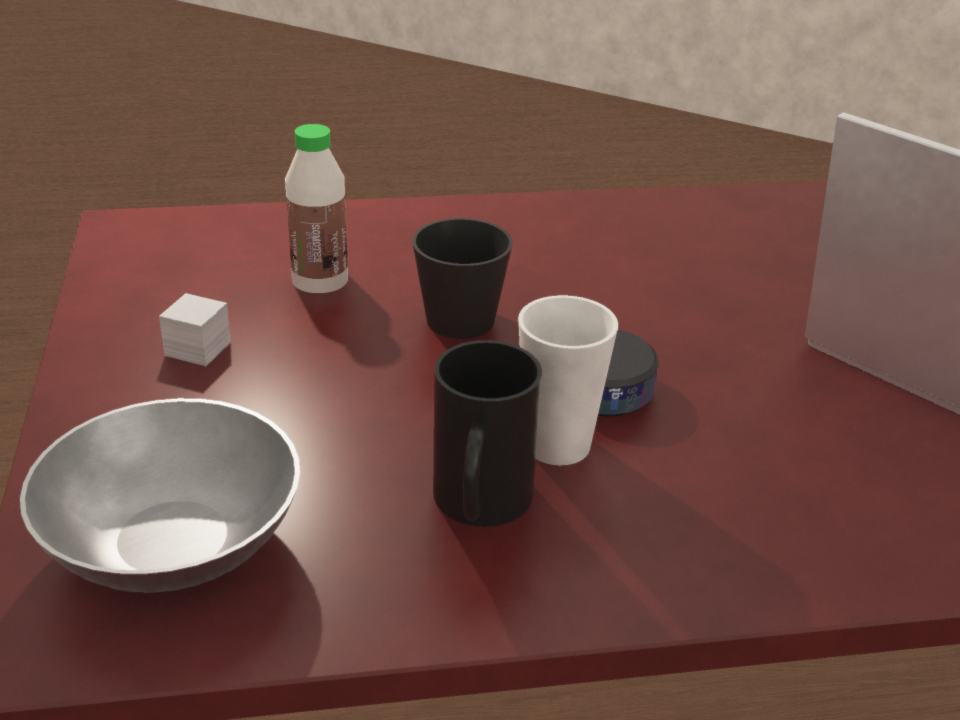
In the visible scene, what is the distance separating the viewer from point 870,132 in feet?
2.86

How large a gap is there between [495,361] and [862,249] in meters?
0.32

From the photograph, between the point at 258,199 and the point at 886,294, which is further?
the point at 258,199

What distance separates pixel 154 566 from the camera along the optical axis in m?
0.77

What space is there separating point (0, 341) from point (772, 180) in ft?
6.49

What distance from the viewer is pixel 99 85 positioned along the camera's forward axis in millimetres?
3577

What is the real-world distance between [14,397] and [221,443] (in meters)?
1.57

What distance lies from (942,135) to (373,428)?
276.6cm

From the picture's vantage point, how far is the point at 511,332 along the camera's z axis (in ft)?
3.37

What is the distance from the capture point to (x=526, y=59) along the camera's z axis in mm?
3725

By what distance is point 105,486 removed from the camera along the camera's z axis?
812 millimetres

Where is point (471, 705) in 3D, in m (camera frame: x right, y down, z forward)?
(-0.012, 0.490, 1.659)

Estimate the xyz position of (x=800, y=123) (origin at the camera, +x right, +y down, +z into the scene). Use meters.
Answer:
(0.930, -0.687, 3.396)

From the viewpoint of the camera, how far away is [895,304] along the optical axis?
36.69 inches

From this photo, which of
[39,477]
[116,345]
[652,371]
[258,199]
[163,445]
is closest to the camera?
[39,477]

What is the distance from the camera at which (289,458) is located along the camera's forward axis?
0.79 meters

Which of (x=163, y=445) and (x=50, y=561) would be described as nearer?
(x=50, y=561)

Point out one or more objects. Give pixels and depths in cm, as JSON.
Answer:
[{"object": "mug", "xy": [485, 432], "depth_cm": 76.9}]
